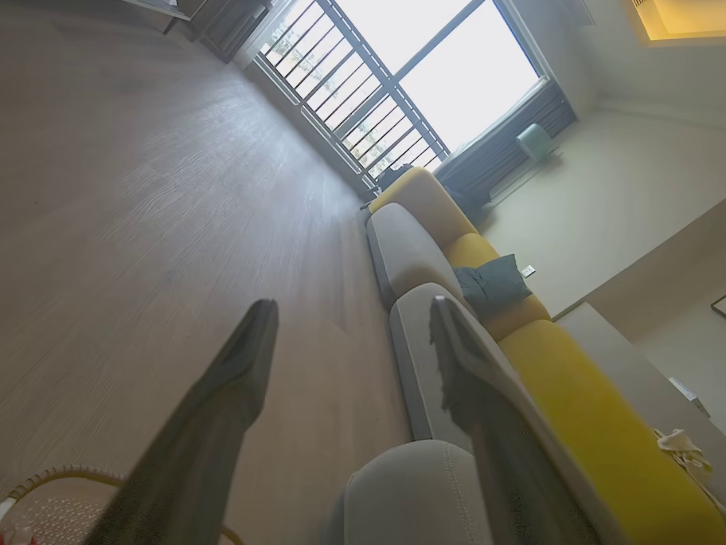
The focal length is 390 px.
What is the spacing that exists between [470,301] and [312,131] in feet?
6.821

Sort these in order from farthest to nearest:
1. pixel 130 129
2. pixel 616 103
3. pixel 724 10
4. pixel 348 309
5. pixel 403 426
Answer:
pixel 616 103
pixel 724 10
pixel 348 309
pixel 403 426
pixel 130 129

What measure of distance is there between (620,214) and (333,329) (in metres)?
2.019

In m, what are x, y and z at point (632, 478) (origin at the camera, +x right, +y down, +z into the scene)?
(0.862, 0.661, 1.229)

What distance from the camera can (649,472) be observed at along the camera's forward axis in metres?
1.219

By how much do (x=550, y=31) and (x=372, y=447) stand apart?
3357mm

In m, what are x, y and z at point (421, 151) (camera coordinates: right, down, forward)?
(0.537, -1.117, 3.590)

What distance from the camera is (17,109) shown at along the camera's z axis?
33.62 inches

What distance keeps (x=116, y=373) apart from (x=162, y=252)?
1.217 ft

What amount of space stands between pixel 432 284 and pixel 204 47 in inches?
88.70

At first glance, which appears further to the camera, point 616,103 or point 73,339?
point 616,103

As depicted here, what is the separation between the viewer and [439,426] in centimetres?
121.8

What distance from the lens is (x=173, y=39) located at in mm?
2150

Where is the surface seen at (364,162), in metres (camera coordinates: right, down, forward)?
(0.015, -1.024, 3.606)

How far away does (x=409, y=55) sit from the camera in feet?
10.482

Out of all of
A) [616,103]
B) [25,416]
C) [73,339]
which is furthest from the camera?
[616,103]

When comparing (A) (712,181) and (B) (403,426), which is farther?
(A) (712,181)

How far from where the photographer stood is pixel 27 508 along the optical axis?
379mm

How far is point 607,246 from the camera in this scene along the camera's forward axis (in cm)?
229.0

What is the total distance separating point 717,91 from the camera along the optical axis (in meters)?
2.189

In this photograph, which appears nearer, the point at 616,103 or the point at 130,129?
the point at 130,129

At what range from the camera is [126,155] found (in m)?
1.086

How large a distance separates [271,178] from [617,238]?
79.25 inches
